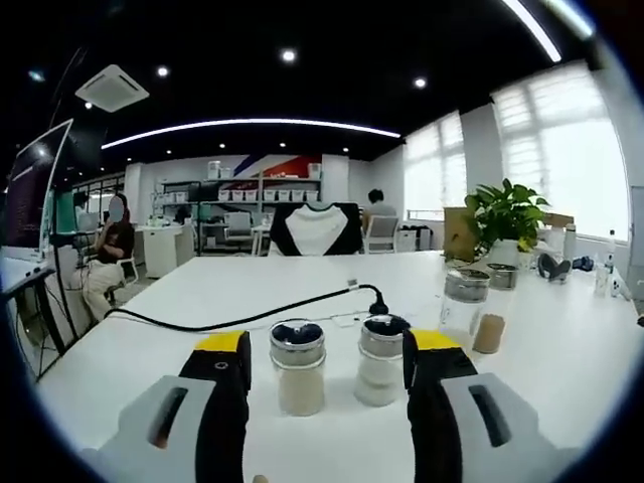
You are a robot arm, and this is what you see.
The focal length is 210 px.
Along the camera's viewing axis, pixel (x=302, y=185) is 4909 mm out.
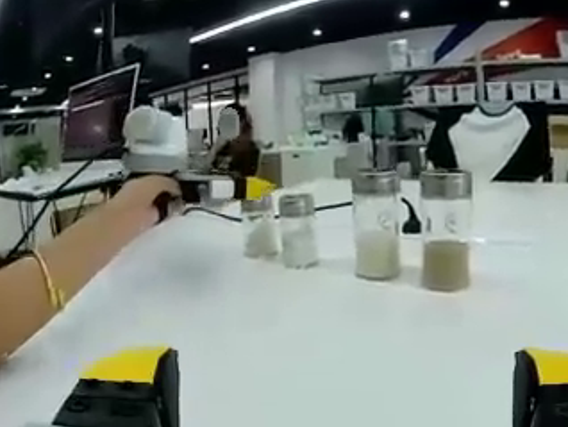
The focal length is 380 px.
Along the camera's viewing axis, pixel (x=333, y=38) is 5338 mm out.
